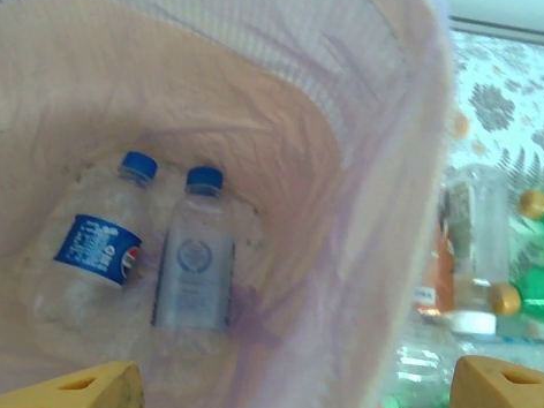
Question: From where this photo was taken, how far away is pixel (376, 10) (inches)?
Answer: 6.9 inches

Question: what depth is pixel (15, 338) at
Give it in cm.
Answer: 33.2 centimeters

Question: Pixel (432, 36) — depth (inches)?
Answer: 6.2 inches

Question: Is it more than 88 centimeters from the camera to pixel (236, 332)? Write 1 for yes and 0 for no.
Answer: 0

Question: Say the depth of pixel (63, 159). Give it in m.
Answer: 0.363 meters

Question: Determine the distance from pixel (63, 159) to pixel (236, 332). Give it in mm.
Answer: 195 millimeters

